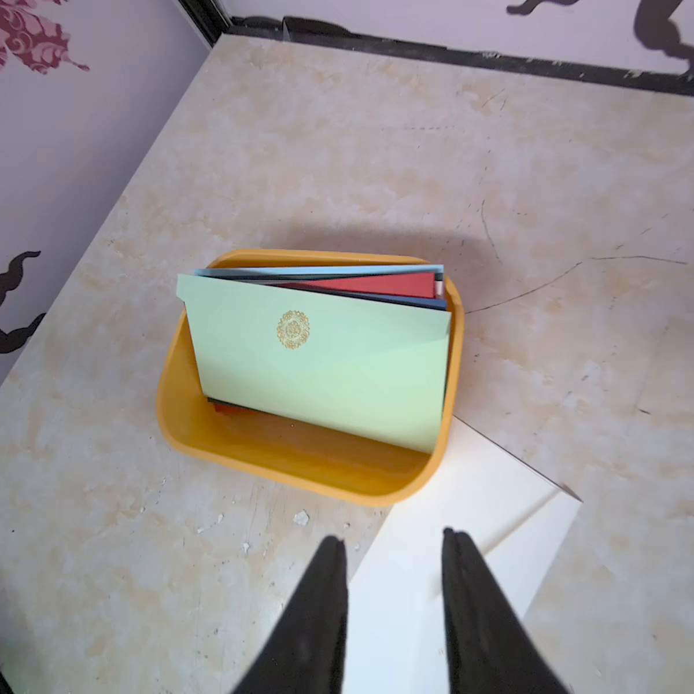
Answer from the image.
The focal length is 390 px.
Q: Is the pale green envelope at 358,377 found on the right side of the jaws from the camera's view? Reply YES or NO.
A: NO
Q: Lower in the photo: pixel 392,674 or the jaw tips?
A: Pixel 392,674 is lower in the photo.
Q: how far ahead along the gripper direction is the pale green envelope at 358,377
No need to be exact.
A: Close to 18 centimeters.
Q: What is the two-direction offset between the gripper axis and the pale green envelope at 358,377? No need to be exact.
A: Move 3 centimeters to the left and 6 centimeters down.
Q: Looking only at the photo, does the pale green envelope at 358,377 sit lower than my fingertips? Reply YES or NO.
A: NO.
